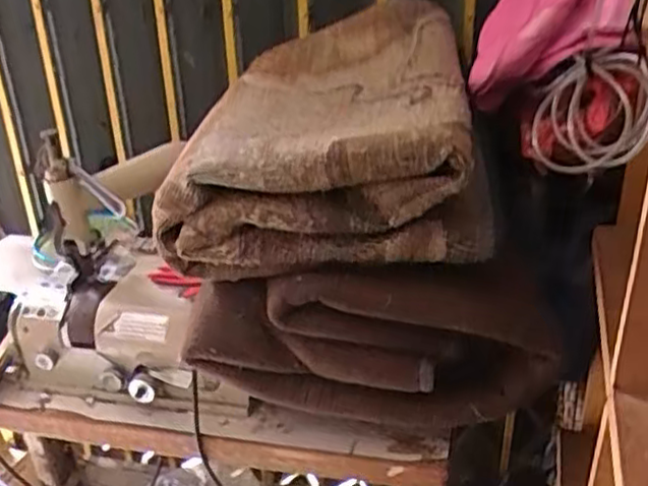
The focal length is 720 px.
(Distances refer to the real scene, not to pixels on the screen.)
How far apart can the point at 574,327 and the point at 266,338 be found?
356mm

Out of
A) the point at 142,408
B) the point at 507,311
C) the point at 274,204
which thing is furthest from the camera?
the point at 142,408

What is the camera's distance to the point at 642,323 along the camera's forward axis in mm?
575

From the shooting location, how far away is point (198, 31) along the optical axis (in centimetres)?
119.1

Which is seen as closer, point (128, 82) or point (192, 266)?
point (192, 266)

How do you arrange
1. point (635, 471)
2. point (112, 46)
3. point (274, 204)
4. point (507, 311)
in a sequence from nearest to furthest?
point (635, 471) → point (274, 204) → point (507, 311) → point (112, 46)

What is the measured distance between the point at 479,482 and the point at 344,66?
812 mm

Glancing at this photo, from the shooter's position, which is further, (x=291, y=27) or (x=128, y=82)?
(x=128, y=82)

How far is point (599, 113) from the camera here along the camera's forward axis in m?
0.859

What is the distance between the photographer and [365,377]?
849 millimetres

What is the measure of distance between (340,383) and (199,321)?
182mm

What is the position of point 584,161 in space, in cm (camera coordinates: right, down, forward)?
(29.0, -9.1, 81.2)

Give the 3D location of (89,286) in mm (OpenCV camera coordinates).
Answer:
(-337, 62, 1037)

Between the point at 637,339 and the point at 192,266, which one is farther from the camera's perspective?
the point at 192,266

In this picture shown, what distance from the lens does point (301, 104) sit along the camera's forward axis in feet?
3.182

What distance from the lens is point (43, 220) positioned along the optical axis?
1515 mm

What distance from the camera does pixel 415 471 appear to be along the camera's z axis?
2.957 ft

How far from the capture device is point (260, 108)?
0.966 m

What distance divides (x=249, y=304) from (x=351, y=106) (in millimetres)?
291

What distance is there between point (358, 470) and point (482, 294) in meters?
0.279

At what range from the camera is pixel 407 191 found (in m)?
0.758

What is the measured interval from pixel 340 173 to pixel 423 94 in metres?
0.227

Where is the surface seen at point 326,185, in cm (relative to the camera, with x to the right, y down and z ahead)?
(0.2, -5.9, 75.2)
